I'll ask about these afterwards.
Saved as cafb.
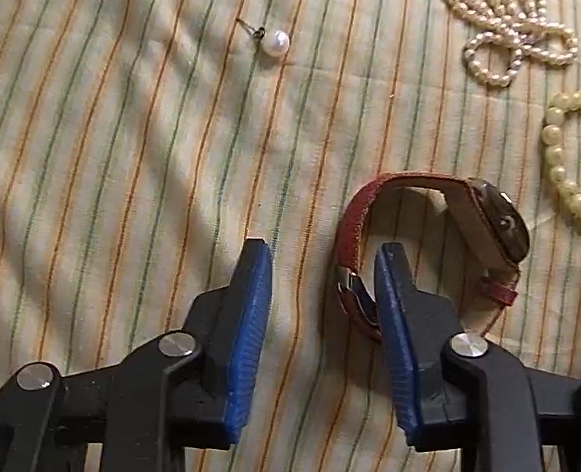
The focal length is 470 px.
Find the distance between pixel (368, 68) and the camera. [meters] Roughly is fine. 0.14 m
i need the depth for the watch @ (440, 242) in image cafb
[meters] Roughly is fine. 0.15 m
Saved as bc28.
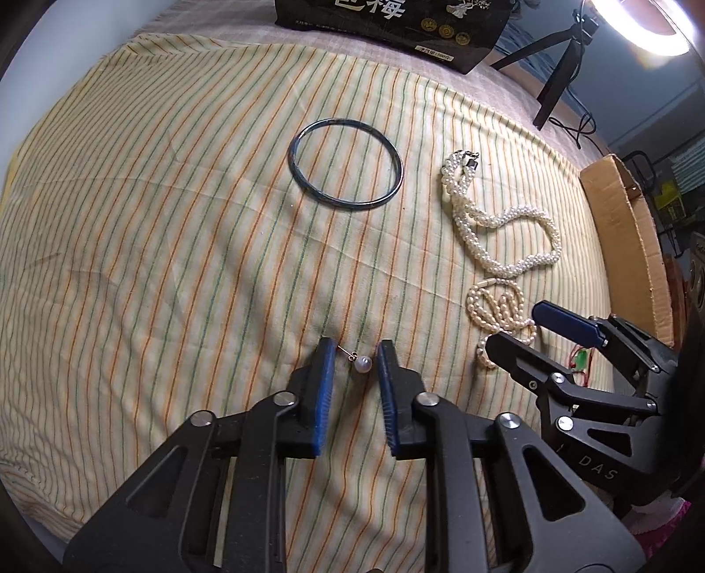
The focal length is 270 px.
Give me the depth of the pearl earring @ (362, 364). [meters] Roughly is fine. 0.12 m
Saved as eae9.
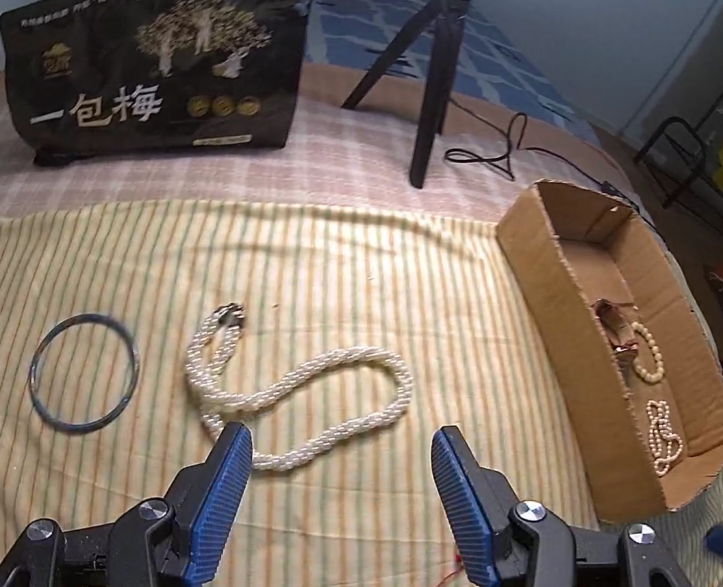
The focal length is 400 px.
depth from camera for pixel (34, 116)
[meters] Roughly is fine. 0.21 m
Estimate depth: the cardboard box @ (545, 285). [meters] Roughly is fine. 0.26 m
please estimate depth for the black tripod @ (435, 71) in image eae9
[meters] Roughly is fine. 0.30 m
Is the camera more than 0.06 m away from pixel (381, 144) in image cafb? yes
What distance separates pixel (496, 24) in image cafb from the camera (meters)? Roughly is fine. 0.15 m
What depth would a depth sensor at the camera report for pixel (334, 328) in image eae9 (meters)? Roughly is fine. 0.24 m
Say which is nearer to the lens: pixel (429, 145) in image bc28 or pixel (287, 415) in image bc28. pixel (287, 415) in image bc28
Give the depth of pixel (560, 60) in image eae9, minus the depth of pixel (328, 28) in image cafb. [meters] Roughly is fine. 1.30 m
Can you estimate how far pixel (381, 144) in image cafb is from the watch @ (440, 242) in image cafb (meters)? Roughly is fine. 0.04 m
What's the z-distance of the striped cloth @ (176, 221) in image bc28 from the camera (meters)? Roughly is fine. 0.12 m
